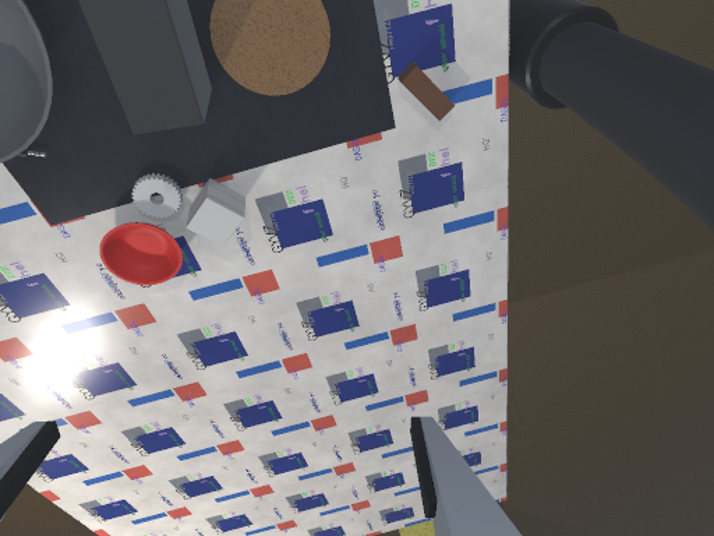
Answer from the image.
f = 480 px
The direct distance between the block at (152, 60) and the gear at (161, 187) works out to sixteen centimetres.
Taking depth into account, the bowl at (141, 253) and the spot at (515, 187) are one hundred nine centimetres apart.
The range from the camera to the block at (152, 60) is thirty-two centimetres.
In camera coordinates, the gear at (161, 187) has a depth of forty-six centimetres.
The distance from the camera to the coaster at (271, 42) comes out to forty centimetres.
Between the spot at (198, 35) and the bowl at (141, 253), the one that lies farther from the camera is the bowl at (141, 253).
